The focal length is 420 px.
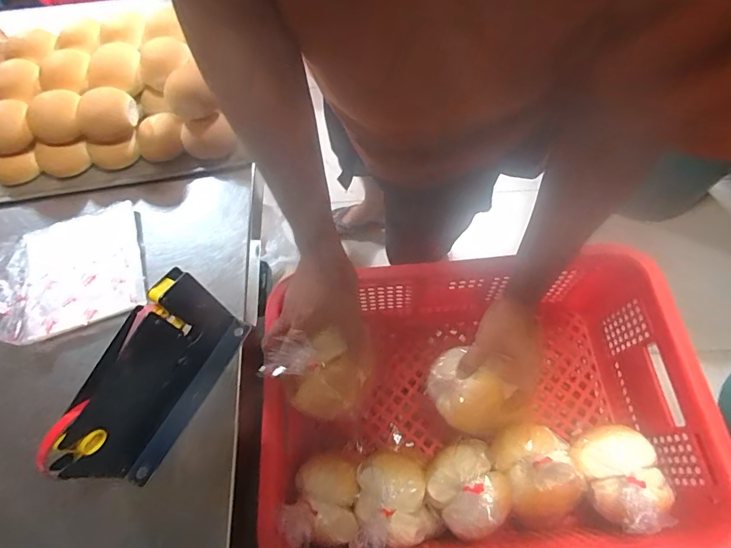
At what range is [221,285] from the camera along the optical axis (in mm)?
567

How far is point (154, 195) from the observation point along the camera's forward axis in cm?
64.9

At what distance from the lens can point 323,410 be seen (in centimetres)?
45.8

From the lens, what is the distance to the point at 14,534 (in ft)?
1.560

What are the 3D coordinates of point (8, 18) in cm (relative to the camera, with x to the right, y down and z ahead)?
(-76.0, -54.6, 88.9)

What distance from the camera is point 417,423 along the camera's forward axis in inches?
26.34

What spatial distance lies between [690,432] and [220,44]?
0.644 metres

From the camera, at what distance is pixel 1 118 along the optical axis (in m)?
0.628

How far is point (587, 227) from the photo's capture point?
458 millimetres

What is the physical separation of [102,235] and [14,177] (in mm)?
214

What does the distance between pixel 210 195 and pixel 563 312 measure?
62.7cm

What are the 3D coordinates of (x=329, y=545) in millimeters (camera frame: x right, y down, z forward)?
(-41, 312, 478)

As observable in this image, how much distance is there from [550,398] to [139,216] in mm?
704

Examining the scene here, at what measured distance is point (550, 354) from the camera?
0.703 m

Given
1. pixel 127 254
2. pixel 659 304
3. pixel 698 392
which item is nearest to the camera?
pixel 698 392

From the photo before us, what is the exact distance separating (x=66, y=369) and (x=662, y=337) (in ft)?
2.536

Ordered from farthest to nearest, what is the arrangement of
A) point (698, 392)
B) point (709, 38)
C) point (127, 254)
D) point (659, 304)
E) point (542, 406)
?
point (542, 406), point (127, 254), point (659, 304), point (698, 392), point (709, 38)

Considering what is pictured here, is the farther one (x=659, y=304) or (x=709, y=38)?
(x=659, y=304)

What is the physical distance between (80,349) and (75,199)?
0.832ft

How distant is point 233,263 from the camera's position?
1.918 ft

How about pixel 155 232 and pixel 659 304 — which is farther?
pixel 155 232

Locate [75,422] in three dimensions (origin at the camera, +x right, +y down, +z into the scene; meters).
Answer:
(-0.266, 0.136, 0.382)

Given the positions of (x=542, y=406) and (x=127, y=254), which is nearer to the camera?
(x=127, y=254)
